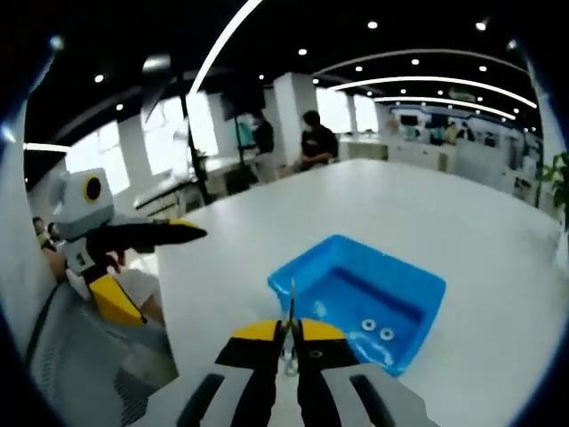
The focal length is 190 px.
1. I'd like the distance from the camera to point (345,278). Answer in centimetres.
The depth of point (345,278) is 24.7 centimetres.
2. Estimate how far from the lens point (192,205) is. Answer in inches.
The distance from the camera to point (192,205) is 73.9 inches.
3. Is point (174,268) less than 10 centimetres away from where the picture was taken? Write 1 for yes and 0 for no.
0
